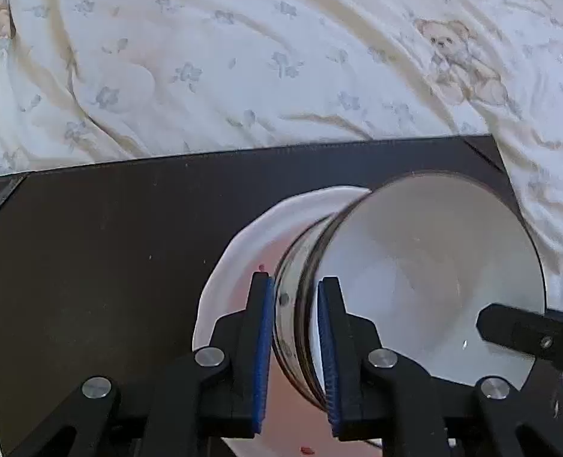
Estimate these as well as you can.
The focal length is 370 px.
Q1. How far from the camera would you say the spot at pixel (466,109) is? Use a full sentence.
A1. The distance between the lens and the spot at pixel (466,109) is 34.5 centimeters.

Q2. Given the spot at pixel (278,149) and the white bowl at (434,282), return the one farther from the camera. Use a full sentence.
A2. Checking the spot at pixel (278,149) against the white bowl at (434,282), the farther from the camera turns out to be the spot at pixel (278,149).

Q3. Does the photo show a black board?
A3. Yes.

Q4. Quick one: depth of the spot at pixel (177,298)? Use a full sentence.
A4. The spot at pixel (177,298) lies at roughly 23.8 centimeters from the camera.

